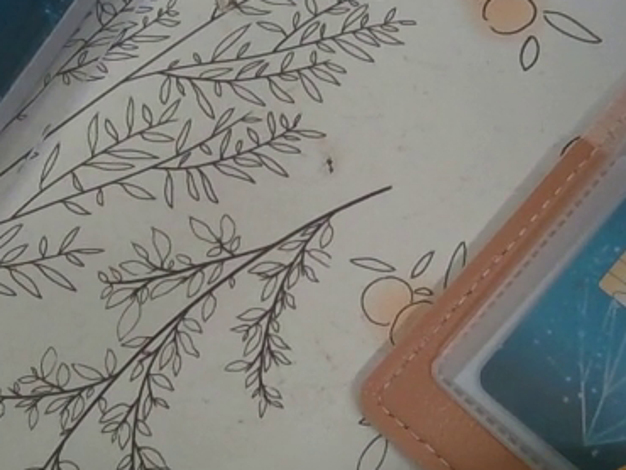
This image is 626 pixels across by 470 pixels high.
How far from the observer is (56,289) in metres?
0.116

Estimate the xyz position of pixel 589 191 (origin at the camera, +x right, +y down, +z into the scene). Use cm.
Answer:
(4.5, -0.7, 11.1)

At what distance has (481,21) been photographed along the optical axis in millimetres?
126

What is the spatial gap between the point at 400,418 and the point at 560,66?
0.224ft

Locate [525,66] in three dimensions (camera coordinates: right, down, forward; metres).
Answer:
(0.038, -0.030, 0.123)

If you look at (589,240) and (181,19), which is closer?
(589,240)

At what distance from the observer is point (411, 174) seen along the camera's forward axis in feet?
0.388

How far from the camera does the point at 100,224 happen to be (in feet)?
0.389

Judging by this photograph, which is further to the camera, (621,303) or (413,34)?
(413,34)

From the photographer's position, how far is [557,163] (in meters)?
0.117

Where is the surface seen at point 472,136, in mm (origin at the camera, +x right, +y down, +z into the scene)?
(28, -17, 120)

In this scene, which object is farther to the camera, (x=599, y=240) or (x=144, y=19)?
(x=144, y=19)

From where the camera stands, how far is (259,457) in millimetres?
106

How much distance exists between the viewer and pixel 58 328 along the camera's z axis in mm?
114

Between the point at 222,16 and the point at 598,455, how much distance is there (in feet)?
0.328

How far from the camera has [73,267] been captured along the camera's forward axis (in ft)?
0.382

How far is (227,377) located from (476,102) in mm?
65

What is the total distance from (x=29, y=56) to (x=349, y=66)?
0.192 ft

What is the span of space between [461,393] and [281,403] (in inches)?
1.13

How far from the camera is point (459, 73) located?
0.404 ft

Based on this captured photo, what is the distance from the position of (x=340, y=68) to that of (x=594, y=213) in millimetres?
51
